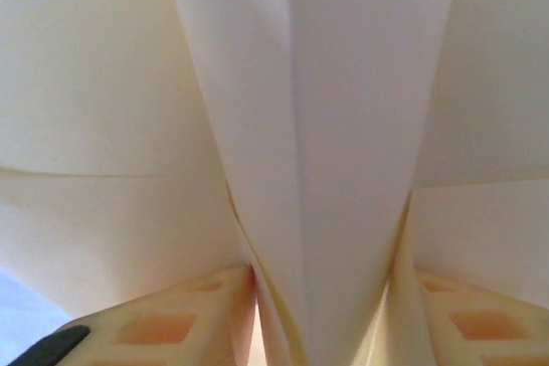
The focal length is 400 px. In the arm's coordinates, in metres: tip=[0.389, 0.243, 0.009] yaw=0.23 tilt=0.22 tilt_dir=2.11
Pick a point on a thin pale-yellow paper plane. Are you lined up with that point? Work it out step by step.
Thin pale-yellow paper plane: pixel (331, 93)
Where the gripper would land: (324, 285)
Offset right in the image: about 0.001 m
Offset up in the image: about 0.046 m
Image right, in the arm's axes = (cos(yaw), sin(yaw)) = (cos(0.23), sin(0.23)) = (0.974, 0.228)
Image up, in the arm's axes = (-sin(yaw), cos(yaw)) = (-0.228, 0.974)
Move = offset right * image right + offset up * image up = 0.001 * (0.974, 0.228) + 0.046 * (-0.228, 0.974) = (-0.010, 0.045) m
Target = tip + move = (0.389, 0.243) + (-0.010, 0.045) = (0.379, 0.288) m
Distance to move = sqrt((-0.010)^2 + 0.045^2) = 0.046 m
Lined up (within 0.02 m)? 0.046 >= 0.02, so no
